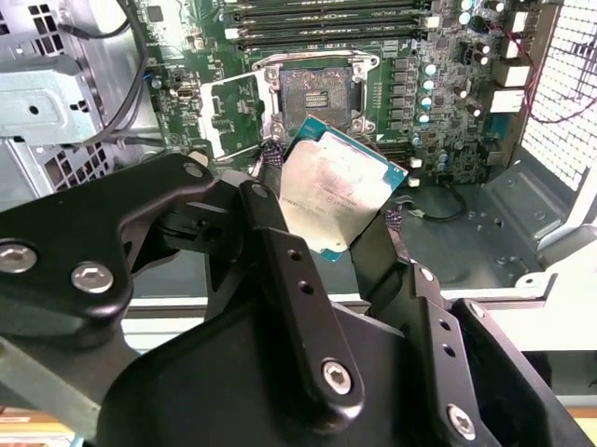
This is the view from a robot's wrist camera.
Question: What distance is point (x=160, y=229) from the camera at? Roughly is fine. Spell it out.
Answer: one hundred millimetres

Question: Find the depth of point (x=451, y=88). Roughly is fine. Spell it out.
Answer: three hundred seven millimetres

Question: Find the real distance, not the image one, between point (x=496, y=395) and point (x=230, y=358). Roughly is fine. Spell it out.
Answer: seventy millimetres

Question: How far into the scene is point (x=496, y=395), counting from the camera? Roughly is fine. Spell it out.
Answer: ninety-one millimetres

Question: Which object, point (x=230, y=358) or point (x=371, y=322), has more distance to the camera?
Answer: point (x=371, y=322)

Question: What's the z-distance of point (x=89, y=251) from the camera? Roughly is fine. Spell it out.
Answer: sixty-six millimetres

